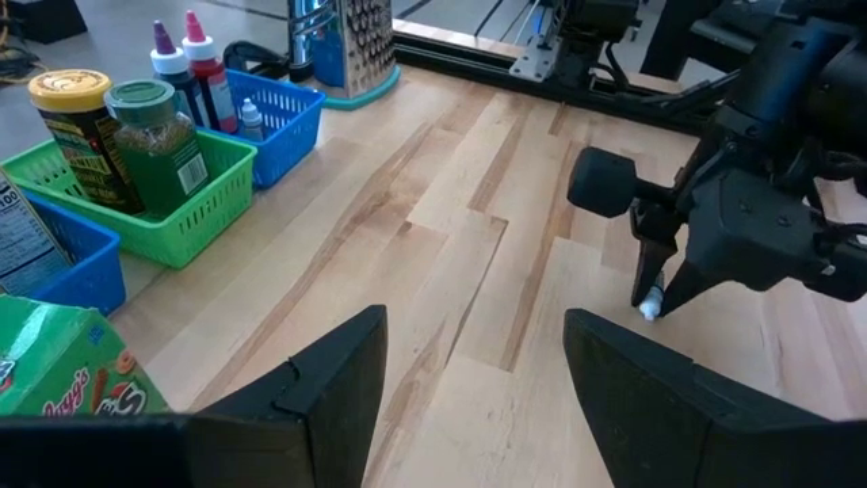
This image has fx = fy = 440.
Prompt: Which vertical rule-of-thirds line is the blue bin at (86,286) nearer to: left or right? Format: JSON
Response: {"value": "left"}

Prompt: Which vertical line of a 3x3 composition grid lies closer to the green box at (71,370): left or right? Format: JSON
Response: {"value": "left"}

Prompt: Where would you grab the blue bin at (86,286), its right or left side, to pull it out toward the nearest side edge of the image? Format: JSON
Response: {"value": "left"}

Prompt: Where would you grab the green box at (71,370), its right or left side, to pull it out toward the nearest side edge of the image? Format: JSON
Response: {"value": "left"}

